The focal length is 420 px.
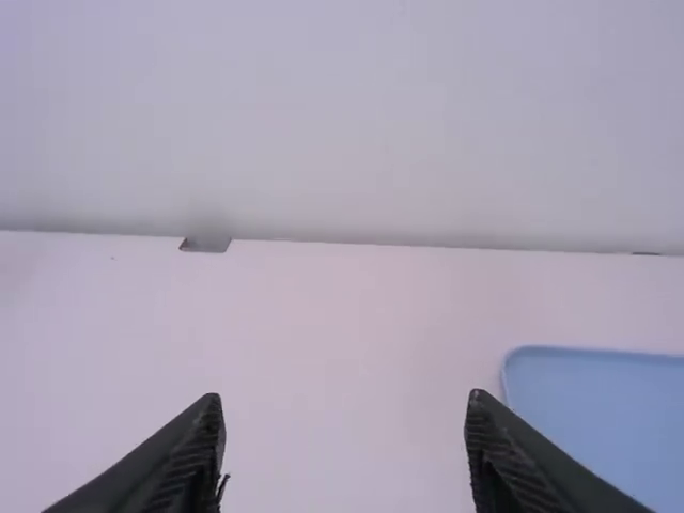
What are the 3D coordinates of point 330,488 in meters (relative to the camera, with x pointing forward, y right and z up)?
(0.309, -0.009, -0.169)

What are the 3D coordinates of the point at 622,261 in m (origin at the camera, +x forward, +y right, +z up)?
(0.519, 0.349, 0.000)

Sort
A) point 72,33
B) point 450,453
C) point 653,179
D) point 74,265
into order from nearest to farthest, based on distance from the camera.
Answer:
point 450,453
point 72,33
point 653,179
point 74,265

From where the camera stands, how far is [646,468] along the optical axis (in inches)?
12.24

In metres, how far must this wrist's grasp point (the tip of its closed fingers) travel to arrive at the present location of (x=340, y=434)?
0.270

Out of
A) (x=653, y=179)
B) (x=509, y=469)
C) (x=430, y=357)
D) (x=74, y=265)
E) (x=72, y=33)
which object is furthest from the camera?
(x=74, y=265)

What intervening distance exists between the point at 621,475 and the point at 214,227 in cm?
52.5

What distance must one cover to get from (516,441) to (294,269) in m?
0.457

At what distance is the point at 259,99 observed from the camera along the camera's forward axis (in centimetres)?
47.8

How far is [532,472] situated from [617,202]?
1.817 ft

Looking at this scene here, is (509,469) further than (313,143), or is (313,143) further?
(313,143)

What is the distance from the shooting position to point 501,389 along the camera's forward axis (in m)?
0.374

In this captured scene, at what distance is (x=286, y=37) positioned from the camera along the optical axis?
0.436 m

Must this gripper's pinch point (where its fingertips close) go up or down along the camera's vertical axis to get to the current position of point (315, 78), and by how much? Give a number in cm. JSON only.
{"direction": "up", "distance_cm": 23.5}

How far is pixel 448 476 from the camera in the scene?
31.4cm

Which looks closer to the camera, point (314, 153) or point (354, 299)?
point (354, 299)

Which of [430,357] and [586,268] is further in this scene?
[586,268]

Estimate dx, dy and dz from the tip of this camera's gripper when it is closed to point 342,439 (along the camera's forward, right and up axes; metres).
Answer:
(0.244, -0.001, -0.110)

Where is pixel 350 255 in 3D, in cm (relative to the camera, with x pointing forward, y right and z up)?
(53.7, 0.9, 0.7)

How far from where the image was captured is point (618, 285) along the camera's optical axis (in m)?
0.482

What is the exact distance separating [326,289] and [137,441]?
9.41 inches

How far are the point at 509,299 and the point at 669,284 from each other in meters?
0.194

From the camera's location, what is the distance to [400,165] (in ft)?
1.675

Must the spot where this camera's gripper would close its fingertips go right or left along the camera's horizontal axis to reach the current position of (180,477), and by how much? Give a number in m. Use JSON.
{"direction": "left", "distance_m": 0.029}

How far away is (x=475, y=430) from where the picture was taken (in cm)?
8.8

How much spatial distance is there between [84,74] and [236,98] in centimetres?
17.8

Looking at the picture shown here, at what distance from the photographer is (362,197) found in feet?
1.779
